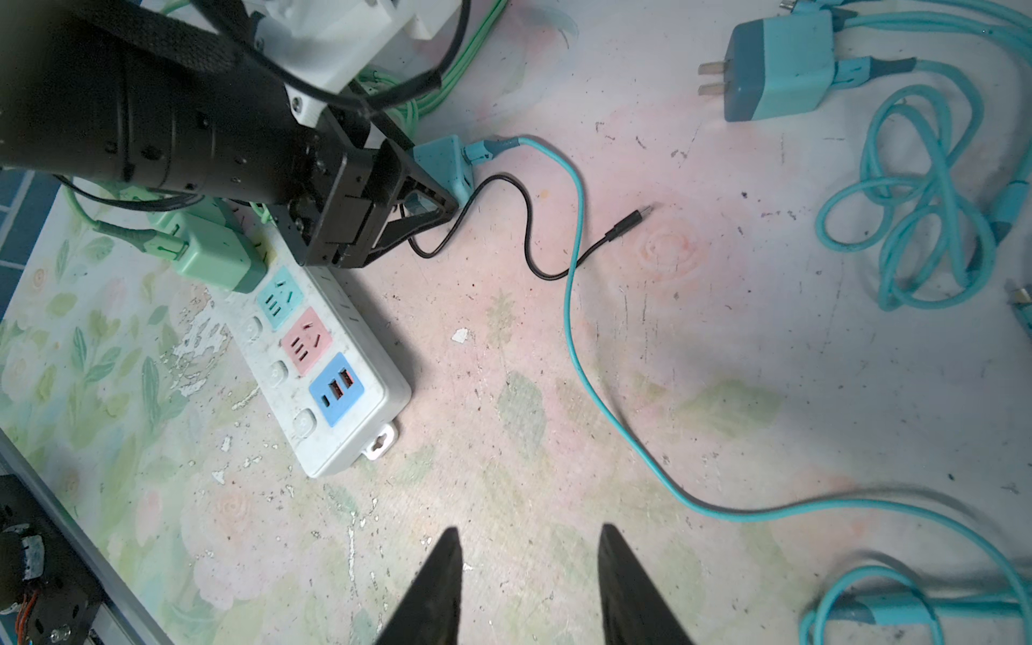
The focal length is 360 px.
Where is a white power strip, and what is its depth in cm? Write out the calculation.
Position in the image: (331, 381)
Edge pixels: (254, 376), (361, 318)
Size in the image = sqrt((361 - 254)**2 + (376 - 318)**2) = 122 px
Actual size ~ 8.6 cm
Depth = focal length * actual size / size in the image = 360 * 8.6 / 122 = 25.4 cm
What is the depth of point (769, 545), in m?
0.18
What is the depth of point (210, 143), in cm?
13.9
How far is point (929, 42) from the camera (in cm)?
19.4
